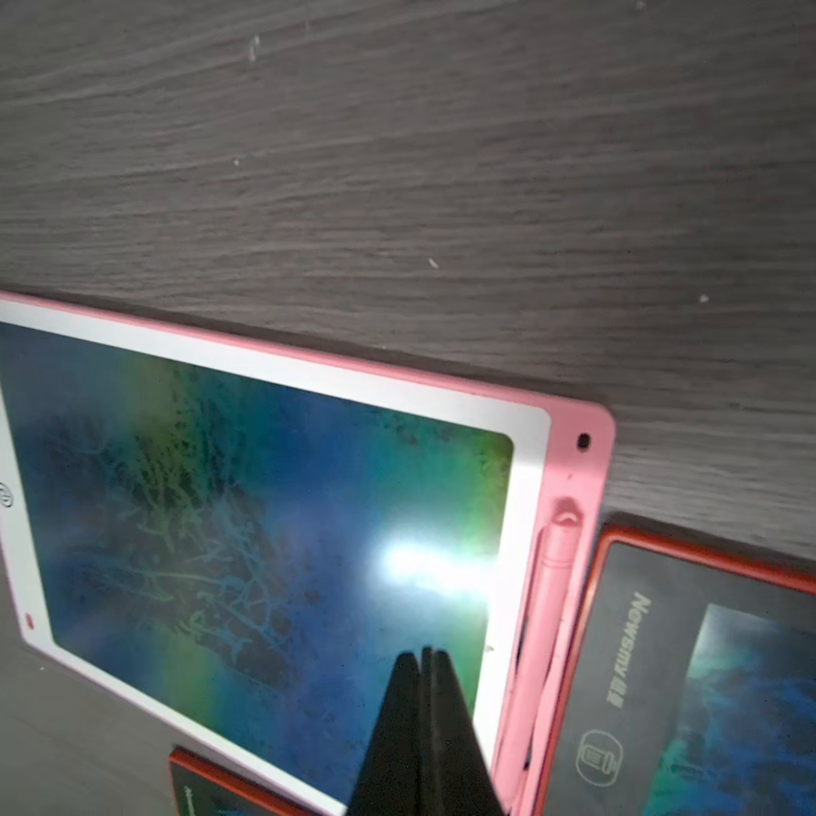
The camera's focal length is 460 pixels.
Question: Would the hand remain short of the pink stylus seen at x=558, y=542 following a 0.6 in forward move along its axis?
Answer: yes

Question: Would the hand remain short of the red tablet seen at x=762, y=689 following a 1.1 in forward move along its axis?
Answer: no

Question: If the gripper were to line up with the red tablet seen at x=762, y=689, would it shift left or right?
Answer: Confirmed: right.

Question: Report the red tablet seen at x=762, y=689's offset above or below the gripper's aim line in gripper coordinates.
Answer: Shift 1.0 in down.

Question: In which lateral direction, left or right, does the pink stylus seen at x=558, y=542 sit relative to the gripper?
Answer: Right, that's it.

